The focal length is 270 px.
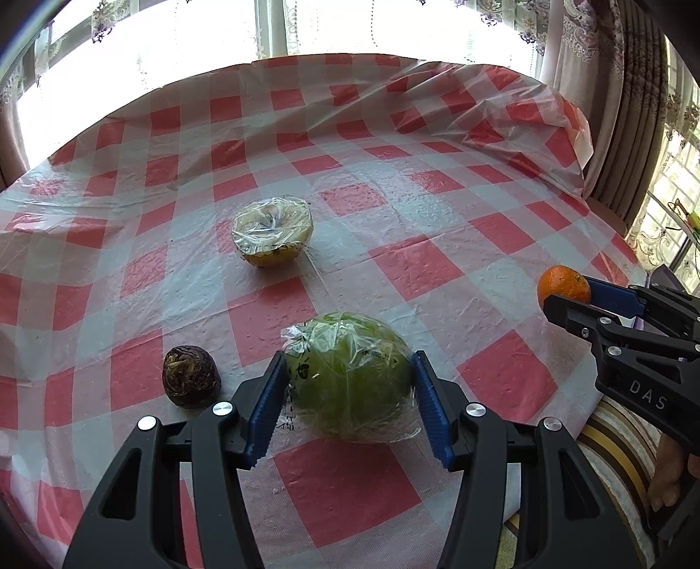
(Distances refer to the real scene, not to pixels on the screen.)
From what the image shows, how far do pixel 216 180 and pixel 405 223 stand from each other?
10.76 inches

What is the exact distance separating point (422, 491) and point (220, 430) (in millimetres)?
101

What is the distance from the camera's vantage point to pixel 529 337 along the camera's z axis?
6.18 inches

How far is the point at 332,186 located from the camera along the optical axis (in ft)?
0.945

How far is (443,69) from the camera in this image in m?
0.395

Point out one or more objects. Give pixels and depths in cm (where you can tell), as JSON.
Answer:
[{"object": "red-and-white checked tablecloth", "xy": [420, 272], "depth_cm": 19.7}, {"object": "wrapped green fruit", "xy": [350, 377], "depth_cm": 9.4}, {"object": "striped sleeve", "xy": [613, 451]}, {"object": "orange", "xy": [562, 285], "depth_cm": 12.8}]

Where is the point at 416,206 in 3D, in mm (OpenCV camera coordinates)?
(65, -85, 258)

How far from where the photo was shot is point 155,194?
299 millimetres

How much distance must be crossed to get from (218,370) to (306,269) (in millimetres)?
96

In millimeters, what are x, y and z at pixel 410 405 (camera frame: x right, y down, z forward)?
(25, 48, 104)

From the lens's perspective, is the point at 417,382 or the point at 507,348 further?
the point at 507,348

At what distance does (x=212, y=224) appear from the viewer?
0.809 ft

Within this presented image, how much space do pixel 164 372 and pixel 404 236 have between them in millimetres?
206

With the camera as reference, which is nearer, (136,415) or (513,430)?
(513,430)

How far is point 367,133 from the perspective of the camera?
43.3 centimetres

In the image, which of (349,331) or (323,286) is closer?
(349,331)

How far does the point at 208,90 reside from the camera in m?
0.326

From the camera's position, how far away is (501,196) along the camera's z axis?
11.27 inches
